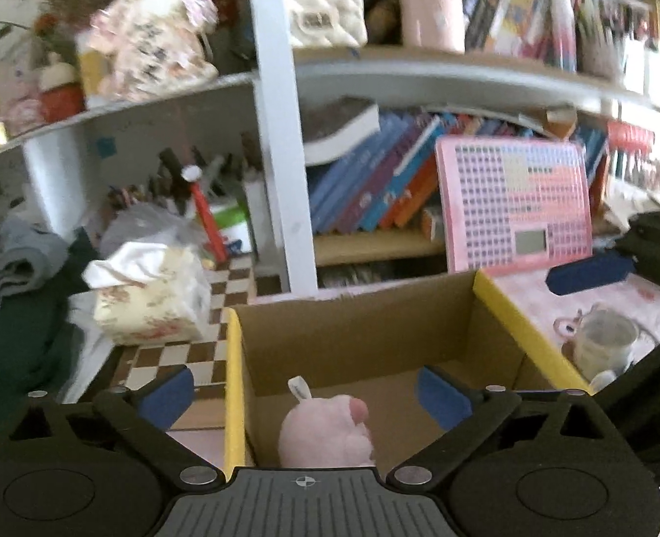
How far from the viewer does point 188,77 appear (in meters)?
0.38

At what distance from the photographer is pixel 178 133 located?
67.4 cm

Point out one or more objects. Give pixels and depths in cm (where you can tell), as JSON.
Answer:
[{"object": "floral tissue box", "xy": [149, 297], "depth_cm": 34.3}, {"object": "glass cup", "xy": [605, 343]}, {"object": "pink plush toy", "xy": [326, 434], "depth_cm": 24.4}, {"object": "pink keyboard toy", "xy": [515, 208], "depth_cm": 53.5}, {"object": "cardboard box", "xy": [355, 329], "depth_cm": 34.0}, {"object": "checkered board", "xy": [189, 358]}]

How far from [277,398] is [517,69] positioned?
1.877ft

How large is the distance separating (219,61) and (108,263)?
0.30 m

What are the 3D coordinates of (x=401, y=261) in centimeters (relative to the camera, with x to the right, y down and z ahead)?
(12.0, -1.2, 60.7)

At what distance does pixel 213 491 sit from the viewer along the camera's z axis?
54 millimetres

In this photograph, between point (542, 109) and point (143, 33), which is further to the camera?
point (542, 109)

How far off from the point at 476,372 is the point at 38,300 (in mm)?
518

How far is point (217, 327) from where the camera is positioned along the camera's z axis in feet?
1.29

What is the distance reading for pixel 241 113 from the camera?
0.67m

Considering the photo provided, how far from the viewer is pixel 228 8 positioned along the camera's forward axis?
0.40 m

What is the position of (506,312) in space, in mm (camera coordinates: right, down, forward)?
(157, 38, 297)

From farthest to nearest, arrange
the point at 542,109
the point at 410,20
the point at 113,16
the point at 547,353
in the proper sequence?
1. the point at 542,109
2. the point at 410,20
3. the point at 113,16
4. the point at 547,353

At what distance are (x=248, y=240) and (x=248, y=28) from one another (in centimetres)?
32.6

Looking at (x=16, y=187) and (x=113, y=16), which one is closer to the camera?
(x=113, y=16)

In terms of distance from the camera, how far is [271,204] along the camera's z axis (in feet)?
1.64

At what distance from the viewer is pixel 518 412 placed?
8.0 centimetres
